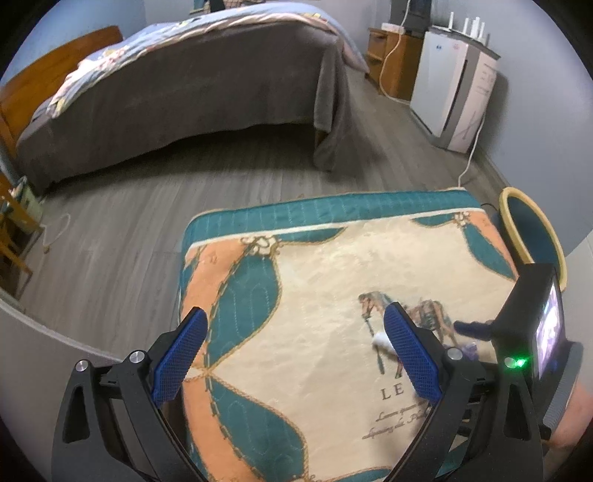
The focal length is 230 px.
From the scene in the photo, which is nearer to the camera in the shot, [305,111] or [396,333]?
[396,333]

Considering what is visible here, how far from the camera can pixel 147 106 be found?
21.76 inches

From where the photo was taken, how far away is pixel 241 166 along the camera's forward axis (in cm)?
74.7

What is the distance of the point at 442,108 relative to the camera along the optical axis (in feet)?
2.429

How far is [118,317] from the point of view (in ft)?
1.460

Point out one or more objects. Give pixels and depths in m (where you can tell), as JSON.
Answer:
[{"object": "wooden cabinet", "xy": [392, 66], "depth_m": 1.052}, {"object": "white appliance", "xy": [456, 88], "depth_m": 0.619}, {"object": "grey cover", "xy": [185, 92], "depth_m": 0.541}, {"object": "cable", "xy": [469, 163]}]

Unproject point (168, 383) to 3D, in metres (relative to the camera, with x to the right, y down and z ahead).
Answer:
(-0.049, 0.052, 0.064)

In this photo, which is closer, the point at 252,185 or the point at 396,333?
the point at 396,333

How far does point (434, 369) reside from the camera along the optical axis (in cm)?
6.1

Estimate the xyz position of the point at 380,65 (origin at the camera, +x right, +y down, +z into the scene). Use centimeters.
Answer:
(56.1, -121.6, 111.0)

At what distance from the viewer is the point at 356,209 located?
312 millimetres

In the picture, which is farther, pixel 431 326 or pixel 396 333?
pixel 431 326

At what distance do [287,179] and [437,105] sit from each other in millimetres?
824

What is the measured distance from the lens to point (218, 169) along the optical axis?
740mm

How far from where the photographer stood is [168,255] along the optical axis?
1.808ft

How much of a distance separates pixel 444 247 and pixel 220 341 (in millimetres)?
325

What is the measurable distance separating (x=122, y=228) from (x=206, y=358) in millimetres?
654

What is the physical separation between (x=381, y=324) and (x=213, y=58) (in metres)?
0.757
